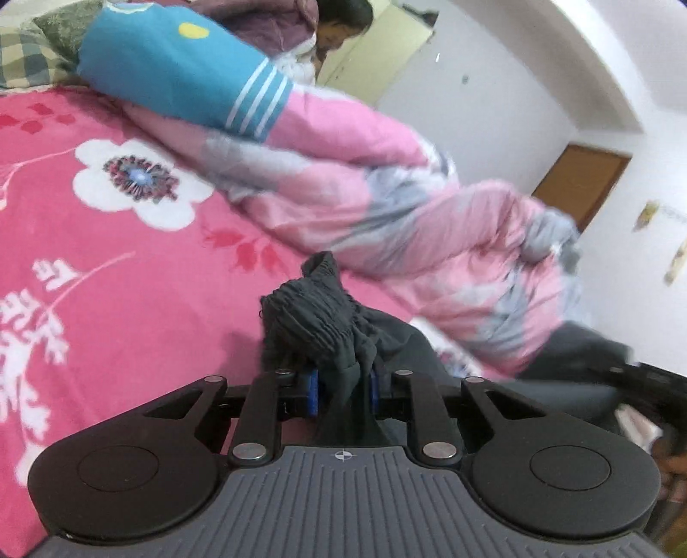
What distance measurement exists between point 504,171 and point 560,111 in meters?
0.866

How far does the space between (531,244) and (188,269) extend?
751 mm

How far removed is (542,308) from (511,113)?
2320 mm

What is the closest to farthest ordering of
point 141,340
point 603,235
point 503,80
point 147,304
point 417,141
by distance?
point 141,340, point 147,304, point 417,141, point 603,235, point 503,80

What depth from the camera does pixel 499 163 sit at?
2357 mm

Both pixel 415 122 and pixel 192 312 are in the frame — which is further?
pixel 415 122

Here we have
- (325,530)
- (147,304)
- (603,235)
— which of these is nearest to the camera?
(325,530)

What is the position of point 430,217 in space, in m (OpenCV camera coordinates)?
(0.151, -0.115, 0.547)

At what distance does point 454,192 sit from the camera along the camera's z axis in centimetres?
57.3

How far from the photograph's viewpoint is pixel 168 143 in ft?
1.487

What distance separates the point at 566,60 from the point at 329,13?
2.565 meters

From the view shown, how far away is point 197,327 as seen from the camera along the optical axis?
0.818 ft

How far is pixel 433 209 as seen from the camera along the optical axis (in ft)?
1.793

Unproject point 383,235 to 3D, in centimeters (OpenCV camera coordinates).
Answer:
(6.3, -7.6, 51.6)

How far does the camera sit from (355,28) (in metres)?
0.808

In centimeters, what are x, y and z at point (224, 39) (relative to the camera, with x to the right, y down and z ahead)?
(-20.7, -42.0, 41.0)

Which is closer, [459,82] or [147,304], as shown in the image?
[147,304]

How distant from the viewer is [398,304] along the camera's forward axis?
0.578 metres

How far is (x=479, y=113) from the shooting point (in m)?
2.182

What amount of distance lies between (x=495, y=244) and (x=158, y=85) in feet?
2.497

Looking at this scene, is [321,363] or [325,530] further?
[321,363]

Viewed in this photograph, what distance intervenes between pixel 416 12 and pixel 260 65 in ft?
6.154

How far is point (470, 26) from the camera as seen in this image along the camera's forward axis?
182.8 cm
